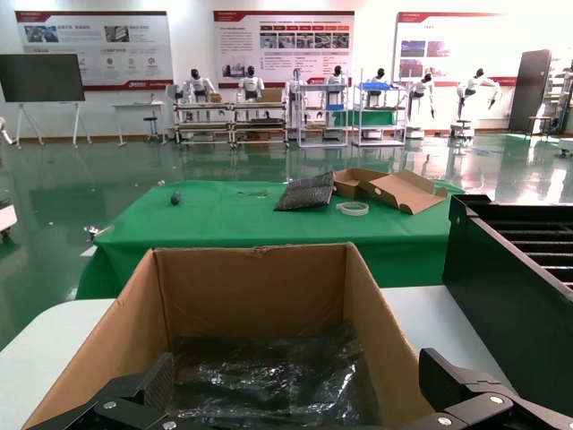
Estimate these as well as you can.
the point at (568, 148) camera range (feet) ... 18
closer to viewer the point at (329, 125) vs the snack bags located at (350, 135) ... No snack bags in view.
